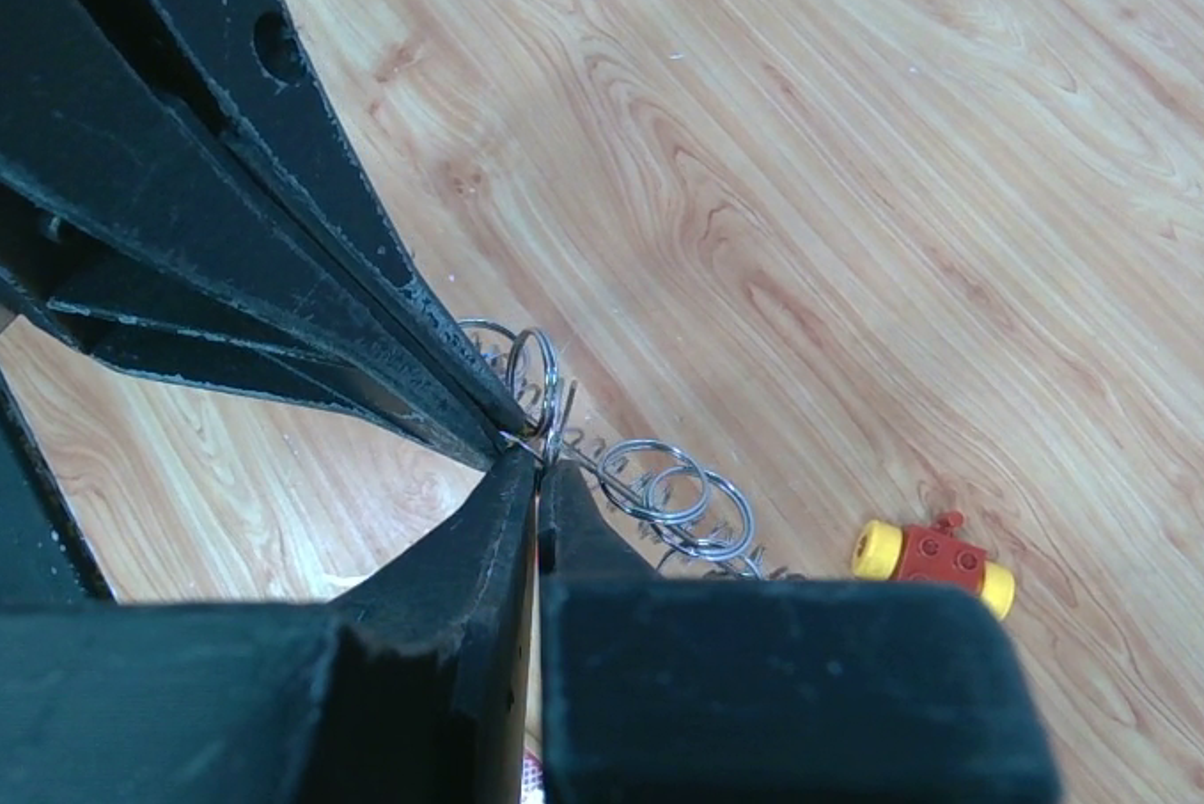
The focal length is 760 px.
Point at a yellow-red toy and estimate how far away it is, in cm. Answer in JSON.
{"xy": [914, 551], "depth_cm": 32.3}
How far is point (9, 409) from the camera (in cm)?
42.7
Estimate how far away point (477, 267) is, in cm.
40.6
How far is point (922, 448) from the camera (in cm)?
35.9
